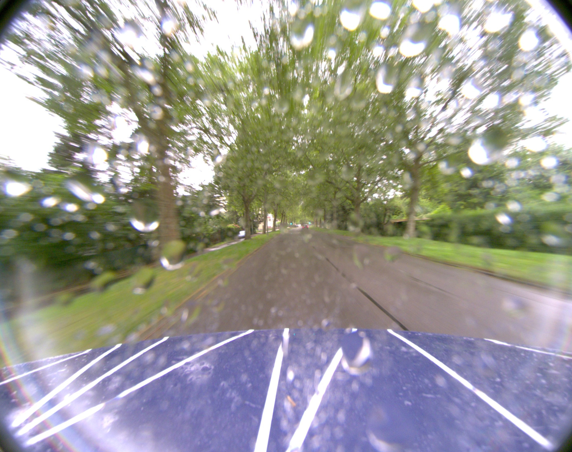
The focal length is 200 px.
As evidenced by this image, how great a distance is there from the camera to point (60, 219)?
7.87 meters

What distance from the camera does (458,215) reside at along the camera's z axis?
16.9 metres

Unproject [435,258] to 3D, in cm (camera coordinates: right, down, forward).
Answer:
(565, 116, 762)

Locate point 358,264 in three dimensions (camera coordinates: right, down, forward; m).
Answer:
(2.81, 1.42, 7.94)

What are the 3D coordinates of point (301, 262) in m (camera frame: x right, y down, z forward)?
(0.60, 1.47, 8.52)

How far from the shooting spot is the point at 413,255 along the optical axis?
352 inches

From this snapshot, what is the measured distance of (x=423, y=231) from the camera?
77.4 feet

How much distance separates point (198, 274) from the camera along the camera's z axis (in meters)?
6.45

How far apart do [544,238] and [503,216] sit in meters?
2.55

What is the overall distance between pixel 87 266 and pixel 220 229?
842 inches

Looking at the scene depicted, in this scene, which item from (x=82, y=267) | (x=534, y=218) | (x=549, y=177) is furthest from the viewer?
(x=549, y=177)

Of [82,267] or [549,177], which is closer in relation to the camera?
[82,267]

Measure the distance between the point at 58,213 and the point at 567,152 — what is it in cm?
8509

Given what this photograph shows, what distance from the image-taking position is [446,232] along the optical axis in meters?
17.4

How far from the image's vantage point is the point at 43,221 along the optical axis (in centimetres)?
817

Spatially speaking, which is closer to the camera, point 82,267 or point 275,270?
point 275,270

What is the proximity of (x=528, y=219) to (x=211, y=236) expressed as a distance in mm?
29571

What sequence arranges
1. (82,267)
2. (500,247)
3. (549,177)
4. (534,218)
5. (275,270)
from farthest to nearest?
(549,177), (500,247), (534,218), (82,267), (275,270)

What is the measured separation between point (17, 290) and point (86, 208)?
414 centimetres

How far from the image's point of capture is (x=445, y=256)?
7.79 meters

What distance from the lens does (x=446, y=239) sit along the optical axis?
56.2 ft

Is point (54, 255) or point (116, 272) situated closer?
point (54, 255)

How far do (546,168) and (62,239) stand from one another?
8083 centimetres
